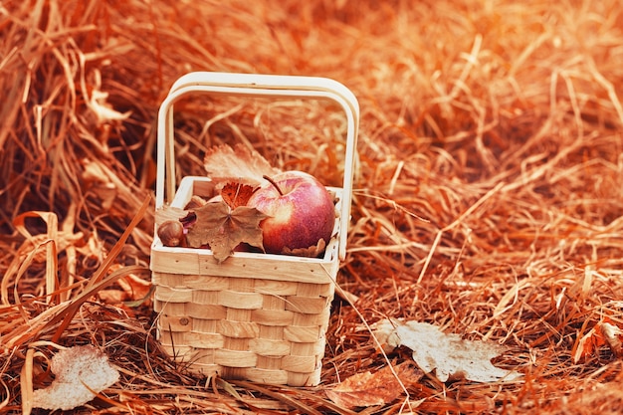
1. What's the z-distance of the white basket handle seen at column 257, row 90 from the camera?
98.7cm
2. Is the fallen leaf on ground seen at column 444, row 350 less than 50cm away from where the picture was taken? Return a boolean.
false
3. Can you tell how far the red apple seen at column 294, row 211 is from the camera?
99.1cm
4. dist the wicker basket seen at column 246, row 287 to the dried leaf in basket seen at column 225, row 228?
5.4cm
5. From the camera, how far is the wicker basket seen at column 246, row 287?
97.5cm
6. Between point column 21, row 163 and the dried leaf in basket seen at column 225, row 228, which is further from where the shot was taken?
point column 21, row 163
